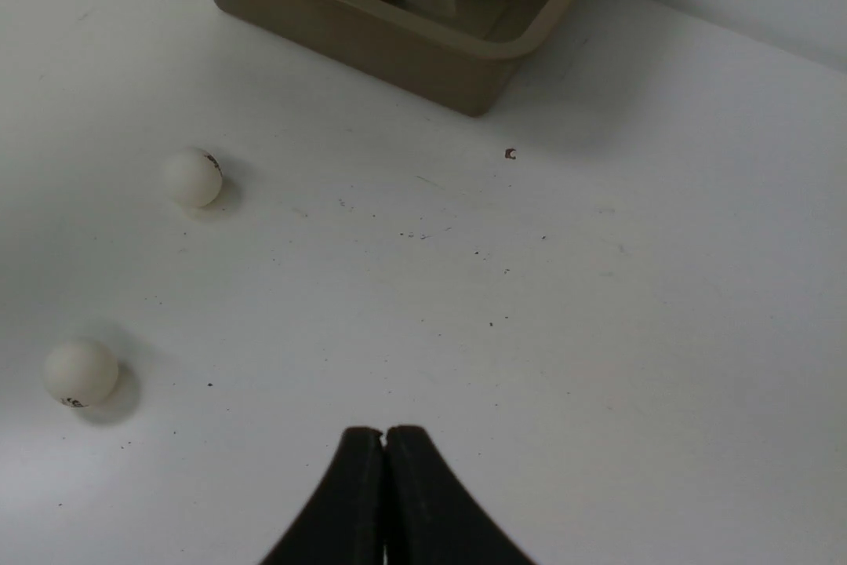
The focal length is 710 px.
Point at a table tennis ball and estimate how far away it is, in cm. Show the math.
Position in the image: (81, 363)
Endpoints: (81, 339), (81, 406)
Span in pixels = 406 - 339 = 67 px
Physical span ~ 3.9 cm
Distance from the camera = focal length * physical span / span in pixels = 710 * 3.9 / 67 = 41.3 cm
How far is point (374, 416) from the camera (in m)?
0.425
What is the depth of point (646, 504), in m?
0.399
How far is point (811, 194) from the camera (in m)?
0.494
